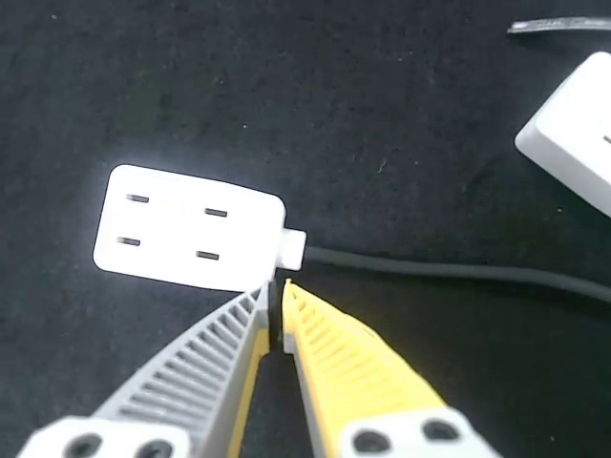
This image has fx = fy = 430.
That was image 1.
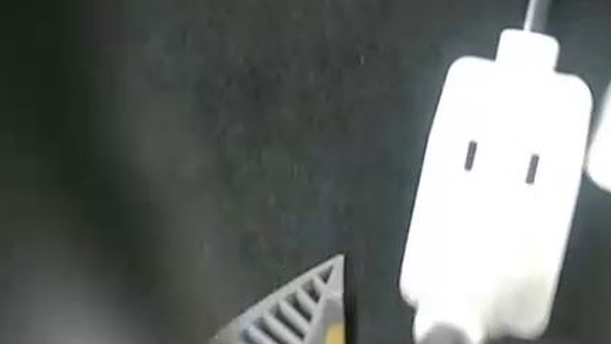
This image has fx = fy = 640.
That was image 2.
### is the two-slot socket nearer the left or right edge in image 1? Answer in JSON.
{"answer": "left"}

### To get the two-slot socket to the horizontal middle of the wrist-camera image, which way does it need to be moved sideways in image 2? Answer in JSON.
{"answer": "left"}

